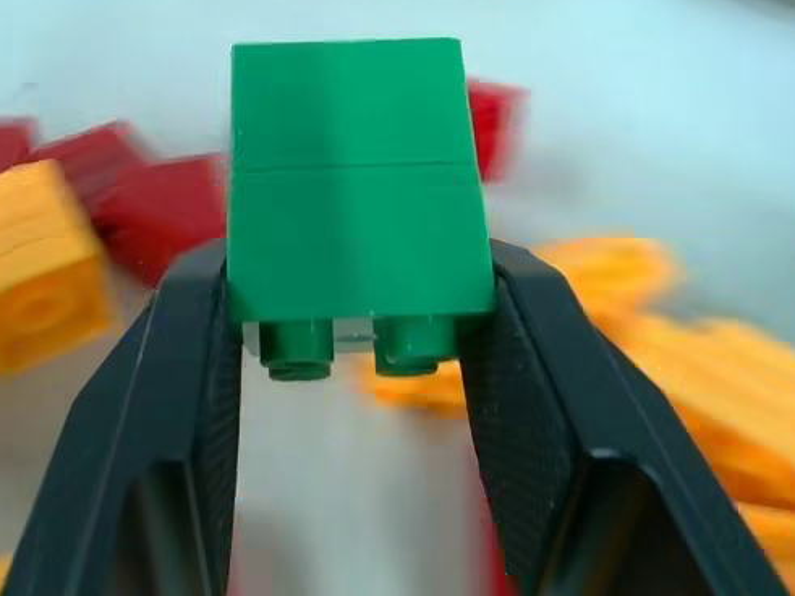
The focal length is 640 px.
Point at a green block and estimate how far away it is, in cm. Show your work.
Location: (353, 182)
Edge pixels: (229, 214), (483, 202)
Span in pixels = √((483 - 229)² + (214 - 202)²) = 254 px
Physical span ≈ 3.3 cm
Depth = focal length × physical span / span in pixels = 640 × 3.3 / 254 = 8.3 cm
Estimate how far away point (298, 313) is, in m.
0.078
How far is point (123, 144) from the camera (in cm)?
19.0
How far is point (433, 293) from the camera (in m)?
0.079
